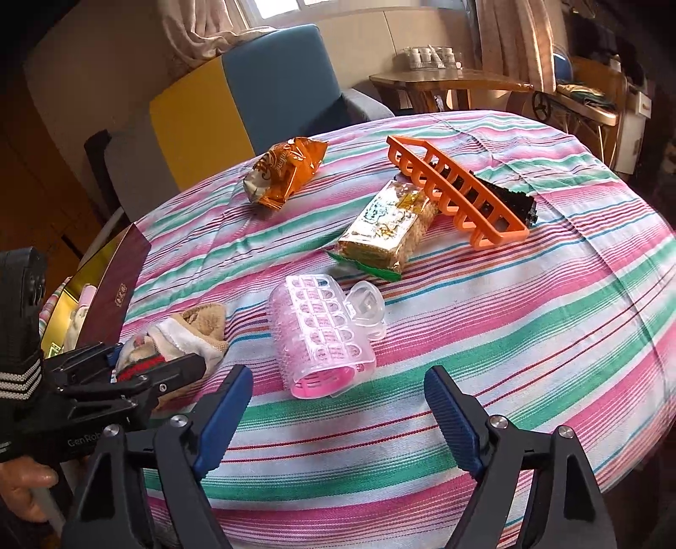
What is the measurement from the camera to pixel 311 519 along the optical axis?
0.09m

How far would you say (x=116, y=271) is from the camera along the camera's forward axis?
0.787 ft

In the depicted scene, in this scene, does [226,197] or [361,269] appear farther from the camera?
[226,197]

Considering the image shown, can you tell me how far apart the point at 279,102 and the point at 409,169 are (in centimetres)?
83.0

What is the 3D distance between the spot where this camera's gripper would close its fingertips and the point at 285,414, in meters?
0.04

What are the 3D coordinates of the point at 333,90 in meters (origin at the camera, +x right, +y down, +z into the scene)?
(-0.012, -0.729, 0.706)

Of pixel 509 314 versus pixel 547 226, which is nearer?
pixel 509 314

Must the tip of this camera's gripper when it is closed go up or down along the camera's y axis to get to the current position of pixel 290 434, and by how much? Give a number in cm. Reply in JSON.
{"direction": "down", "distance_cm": 3.5}

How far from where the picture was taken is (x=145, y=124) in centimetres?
67.9

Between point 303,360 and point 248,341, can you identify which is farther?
point 248,341

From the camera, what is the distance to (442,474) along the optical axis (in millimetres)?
91

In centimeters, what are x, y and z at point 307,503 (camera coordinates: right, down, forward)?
(-1.4, 10.0, 9.6)

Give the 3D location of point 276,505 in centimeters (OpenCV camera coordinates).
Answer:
(-3.1, 10.5, 9.7)

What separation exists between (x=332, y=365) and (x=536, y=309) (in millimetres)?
125

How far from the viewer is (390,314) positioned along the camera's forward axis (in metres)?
0.15

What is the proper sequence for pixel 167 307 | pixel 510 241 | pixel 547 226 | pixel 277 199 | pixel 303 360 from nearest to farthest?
pixel 303 360, pixel 510 241, pixel 547 226, pixel 167 307, pixel 277 199

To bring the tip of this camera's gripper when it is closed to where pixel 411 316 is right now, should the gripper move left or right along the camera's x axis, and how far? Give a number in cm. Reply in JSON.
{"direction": "right", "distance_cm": 4.2}

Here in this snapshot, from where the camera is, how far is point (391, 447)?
0.347ft

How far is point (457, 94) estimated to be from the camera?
88.6 centimetres

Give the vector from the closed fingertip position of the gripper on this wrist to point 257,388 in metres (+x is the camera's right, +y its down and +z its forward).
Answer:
(-0.049, 0.018, 0.015)

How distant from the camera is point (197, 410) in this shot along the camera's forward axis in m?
0.08

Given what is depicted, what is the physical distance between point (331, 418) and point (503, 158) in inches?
12.67

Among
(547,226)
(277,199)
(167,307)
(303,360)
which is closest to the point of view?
(303,360)

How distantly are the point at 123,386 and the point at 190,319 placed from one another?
0.08 metres

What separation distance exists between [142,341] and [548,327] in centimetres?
26.9

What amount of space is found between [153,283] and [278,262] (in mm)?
183

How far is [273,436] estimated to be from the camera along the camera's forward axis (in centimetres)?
12.3
